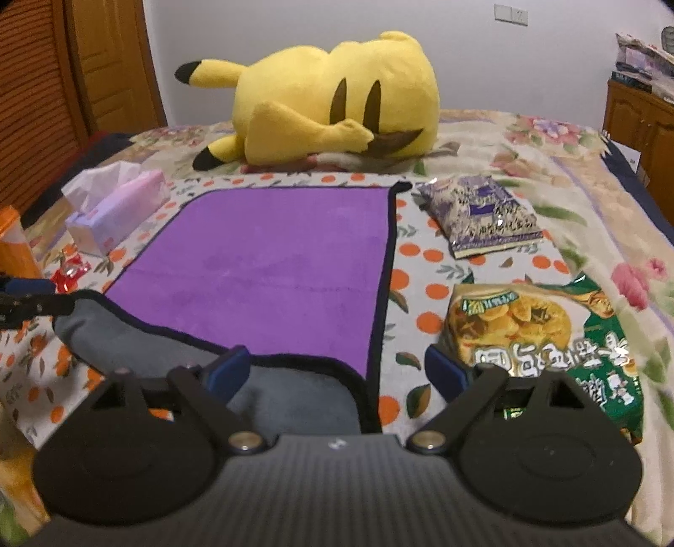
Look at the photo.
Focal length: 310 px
[request] Which sits further from the lens, the point at <408, 410> or the point at <537, 359>?
[reply] the point at <408, 410>
[request] Quick one: the point at <234, 284> nearer the lens than the point at <359, 396>? Write 1 for yes and 0 for no.
[reply] 0
[request] What's the z-distance of the point at <274, 150> from the camera?
[reply] roughly 47.4 cm
[request] Now find how far the point at <274, 150> is from the point at <531, 112>.
[reply] roughly 147.8 cm
[request] between the point at <353, 143> and the point at <531, 112> which is further from camera
[reply] the point at <531, 112>
[request] How far from the point at <353, 143> is the point at <234, 284>?
[reply] roughly 30.6 cm
[request] distance the point at <537, 359> and the point at <408, 410>
[reply] roughly 8.6 cm
